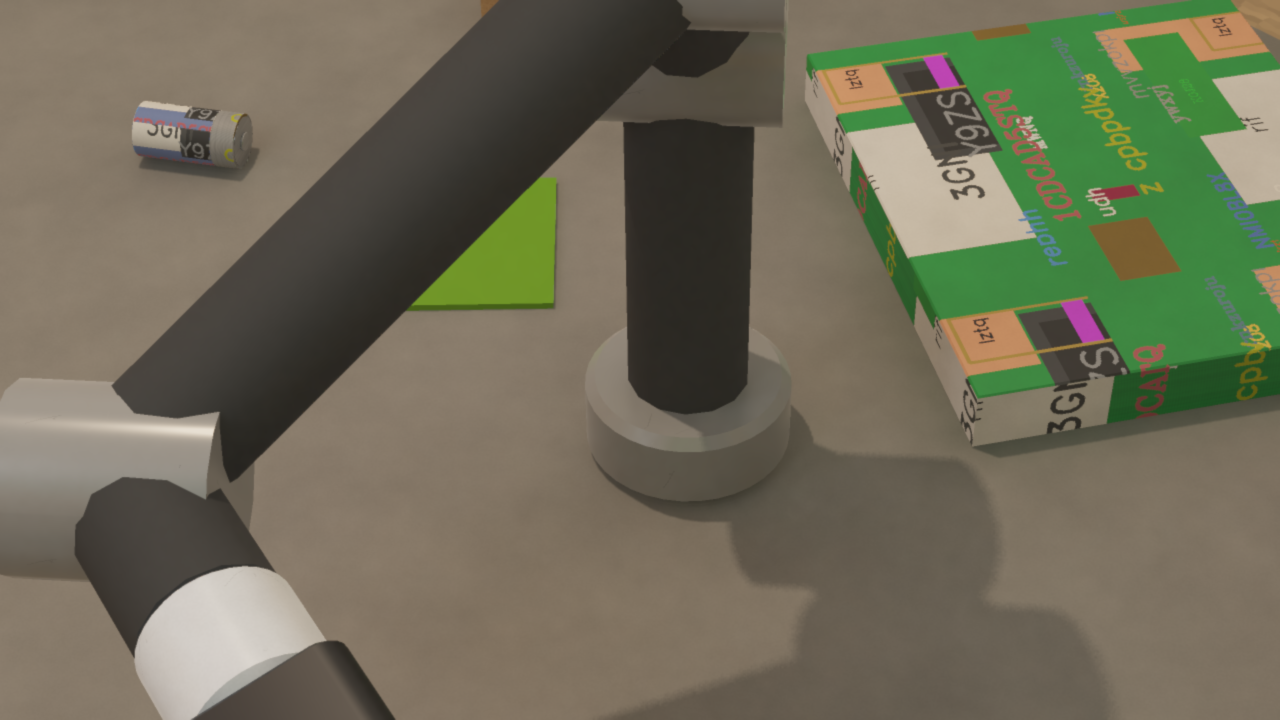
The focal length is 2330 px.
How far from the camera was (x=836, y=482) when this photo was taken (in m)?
0.932

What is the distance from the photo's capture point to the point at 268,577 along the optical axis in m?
0.674

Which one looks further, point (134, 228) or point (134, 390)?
point (134, 228)

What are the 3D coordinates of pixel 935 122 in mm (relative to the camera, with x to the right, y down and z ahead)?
(135, -109, 1066)

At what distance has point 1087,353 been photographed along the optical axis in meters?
0.947

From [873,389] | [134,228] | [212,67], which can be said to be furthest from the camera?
[212,67]

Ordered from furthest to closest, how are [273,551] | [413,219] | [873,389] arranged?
[873,389], [273,551], [413,219]

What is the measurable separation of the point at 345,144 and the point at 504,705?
1.164 ft

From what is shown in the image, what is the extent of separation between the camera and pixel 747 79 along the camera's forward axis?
0.796 m

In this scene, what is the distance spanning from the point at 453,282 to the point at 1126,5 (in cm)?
39.6

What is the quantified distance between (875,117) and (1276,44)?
232 millimetres

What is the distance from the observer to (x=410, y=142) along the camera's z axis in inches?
28.03

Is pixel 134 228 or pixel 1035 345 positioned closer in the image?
pixel 1035 345

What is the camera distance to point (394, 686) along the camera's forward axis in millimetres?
856

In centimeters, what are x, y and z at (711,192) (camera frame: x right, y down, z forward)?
(2.6, -6.0, 84.1)

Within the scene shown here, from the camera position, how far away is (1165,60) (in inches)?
43.34

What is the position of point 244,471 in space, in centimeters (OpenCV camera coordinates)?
(-12.5, 3.5, 73.5)

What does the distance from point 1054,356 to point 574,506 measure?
20.4cm

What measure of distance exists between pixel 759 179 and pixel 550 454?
0.669 ft

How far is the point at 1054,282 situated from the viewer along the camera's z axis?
0.980m

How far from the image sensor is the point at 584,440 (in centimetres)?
95.2

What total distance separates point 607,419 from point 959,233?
0.193 m
